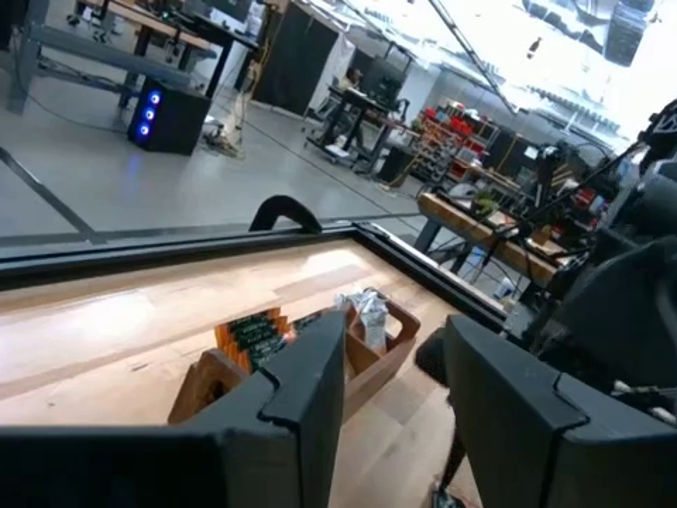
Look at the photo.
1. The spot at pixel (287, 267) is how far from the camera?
roughly 0.60 m
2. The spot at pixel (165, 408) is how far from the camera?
roughly 0.31 m
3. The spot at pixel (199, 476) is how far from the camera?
roughly 0.04 m
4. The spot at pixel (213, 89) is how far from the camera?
roughly 3.49 m
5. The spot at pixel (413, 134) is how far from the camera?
roughly 4.55 m
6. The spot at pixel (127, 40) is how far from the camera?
roughly 3.36 m
